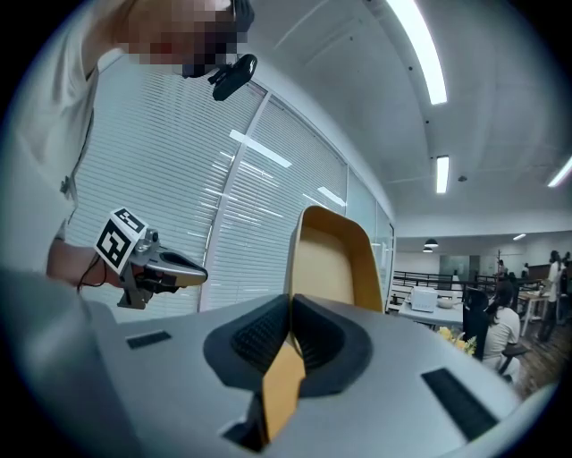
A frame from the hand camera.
Input: Distance, the container at 333,260 to point 407,212?
1: 838.4cm
2: 476.1cm
3: 1476.7cm
4: 270.3cm
Output: 2: 476.1cm
Input: Q: distance between point 284,199 and point 171,218?
1: 63.1cm
2: 237.9cm
3: 152.9cm
4: 98.3cm
Output: 1: 63.1cm
Input: Distance from camera: which is greater, the container at 333,260 or point 407,212?
1: point 407,212
2: the container at 333,260
Output: 1: point 407,212
Input: Where along the depth axis is point 284,199, counting from the camera?
1: 85.6cm
2: 33.1cm
3: 53.2cm
4: 137.6cm
Output: 1: 85.6cm
Input: How far is point 171,218 from where the picture was taken?
1: 31.3cm
2: 47.4cm
Output: 2: 47.4cm
Input: Point 338,176 and point 263,261: distance?
1: 604.5cm
2: 197.7cm
3: 113.1cm
4: 345.7cm
Output: 3: 113.1cm
Input: What is the distance between the camera and point 411,217?
1: 117.7cm
2: 527.2cm
3: 319.8cm
4: 194.0cm
Output: 3: 319.8cm
